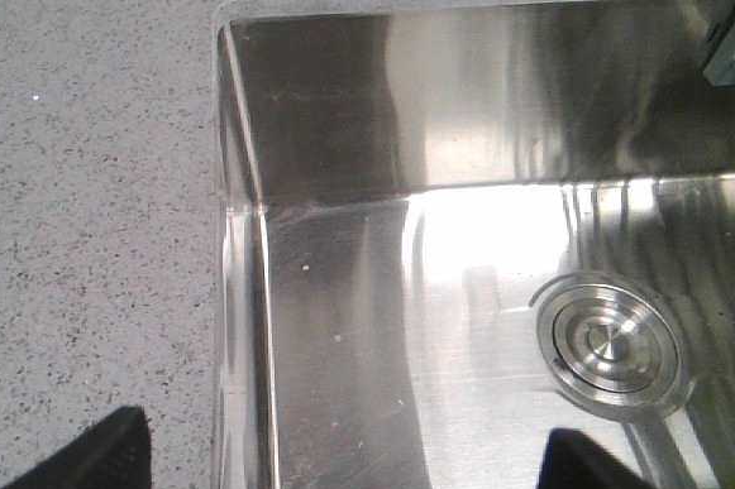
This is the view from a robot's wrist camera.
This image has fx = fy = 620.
The estimated width of the round strainer drain is 11.4 centimeters.
The round strainer drain has a depth from the camera of 50.5 centimeters.
